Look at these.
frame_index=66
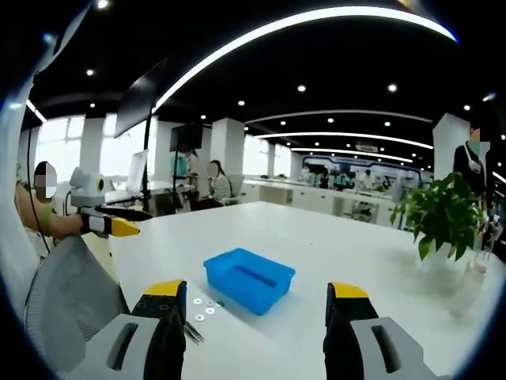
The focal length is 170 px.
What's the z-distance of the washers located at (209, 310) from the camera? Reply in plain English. The washers located at (209, 310) appear at a camera distance of 25.4 centimetres.
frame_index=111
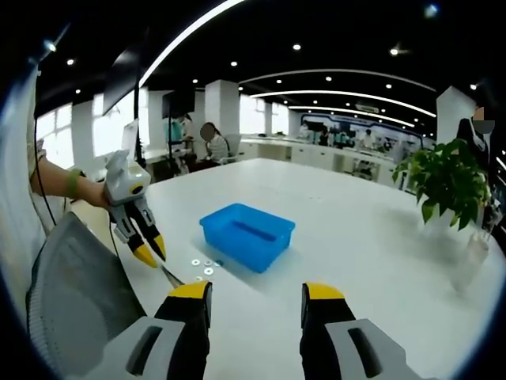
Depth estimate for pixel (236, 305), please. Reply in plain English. From where the picture was taken, pixel (236, 305) is about 21.4 centimetres away.
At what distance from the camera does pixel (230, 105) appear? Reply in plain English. The distance between the lens and pixel (230, 105) is 367.2 centimetres.
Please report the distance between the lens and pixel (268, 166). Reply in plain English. Pixel (268, 166) is at a depth of 106.8 centimetres.
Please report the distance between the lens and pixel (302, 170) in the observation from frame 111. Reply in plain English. Measured from the camera, pixel (302, 170) in the observation from frame 111 is 101.0 centimetres away.
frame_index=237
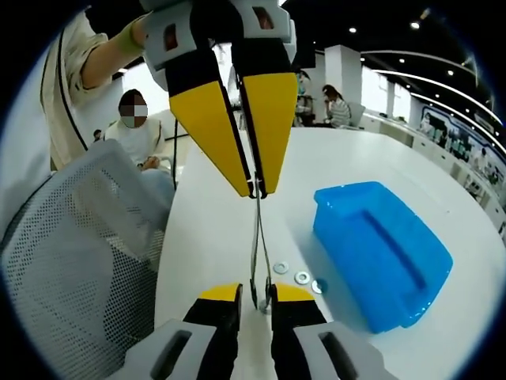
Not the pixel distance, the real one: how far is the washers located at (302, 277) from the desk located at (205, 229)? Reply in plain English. The distance from the washers located at (302, 277) to the desk located at (205, 229) is 13.2 centimetres.
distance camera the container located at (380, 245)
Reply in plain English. By my estimate, the container located at (380, 245) is 16.5 centimetres from the camera.
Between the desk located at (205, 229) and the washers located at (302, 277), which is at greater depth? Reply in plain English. Between the washers located at (302, 277) and the desk located at (205, 229), the one that lies farther from the camera is the desk.
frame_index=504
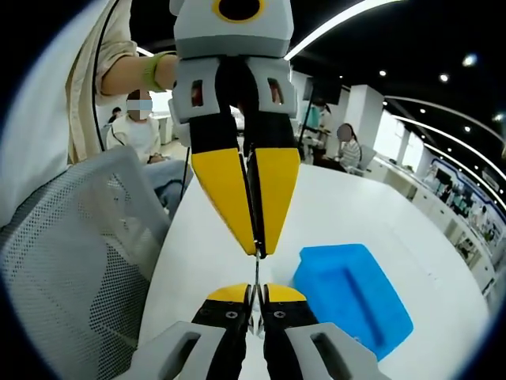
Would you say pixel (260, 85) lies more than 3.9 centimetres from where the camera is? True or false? true
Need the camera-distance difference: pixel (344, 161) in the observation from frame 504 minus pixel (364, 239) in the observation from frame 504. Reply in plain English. The extra depth of pixel (344, 161) in the observation from frame 504 over pixel (364, 239) in the observation from frame 504 is 152.9 centimetres.
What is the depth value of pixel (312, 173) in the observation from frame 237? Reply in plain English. In camera coordinates, pixel (312, 173) in the observation from frame 237 has a depth of 32.6 centimetres.
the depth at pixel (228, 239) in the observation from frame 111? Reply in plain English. The depth at pixel (228, 239) in the observation from frame 111 is 29.5 centimetres.
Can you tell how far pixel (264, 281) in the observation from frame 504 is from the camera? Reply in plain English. Pixel (264, 281) in the observation from frame 504 lies at roughly 20.4 centimetres from the camera.
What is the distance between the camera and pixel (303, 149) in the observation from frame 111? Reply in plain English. In camera coordinates, pixel (303, 149) in the observation from frame 111 has a depth of 262.9 centimetres.
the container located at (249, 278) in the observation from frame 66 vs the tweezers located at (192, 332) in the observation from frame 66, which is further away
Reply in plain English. Between the container located at (249, 278) in the observation from frame 66 and the tweezers located at (192, 332) in the observation from frame 66, the one lying at greater depth is the container.
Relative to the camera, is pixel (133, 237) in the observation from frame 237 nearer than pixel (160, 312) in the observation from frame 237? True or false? false
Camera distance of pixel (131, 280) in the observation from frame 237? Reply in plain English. From the lens, pixel (131, 280) in the observation from frame 237 is about 16.3 centimetres away.
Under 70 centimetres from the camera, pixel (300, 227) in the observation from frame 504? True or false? true
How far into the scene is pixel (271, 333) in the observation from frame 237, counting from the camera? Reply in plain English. The distance from the camera to pixel (271, 333) in the observation from frame 237 is 10.8 centimetres.
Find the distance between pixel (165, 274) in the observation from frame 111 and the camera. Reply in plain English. Along the camera's viewing axis, pixel (165, 274) in the observation from frame 111 is 25.4 centimetres out.
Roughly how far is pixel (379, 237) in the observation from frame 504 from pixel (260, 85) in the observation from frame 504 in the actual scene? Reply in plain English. The distance of pixel (379, 237) in the observation from frame 504 from pixel (260, 85) in the observation from frame 504 is about 43.0 centimetres.
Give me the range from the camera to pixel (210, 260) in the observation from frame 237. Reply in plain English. Along the camera's viewing axis, pixel (210, 260) in the observation from frame 237 is 17.1 centimetres out.
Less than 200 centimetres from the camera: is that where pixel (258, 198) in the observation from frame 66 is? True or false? false
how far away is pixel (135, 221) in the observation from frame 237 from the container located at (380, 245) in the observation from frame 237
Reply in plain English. The container located at (380, 245) in the observation from frame 237 and pixel (135, 221) in the observation from frame 237 are 33.9 centimetres apart.
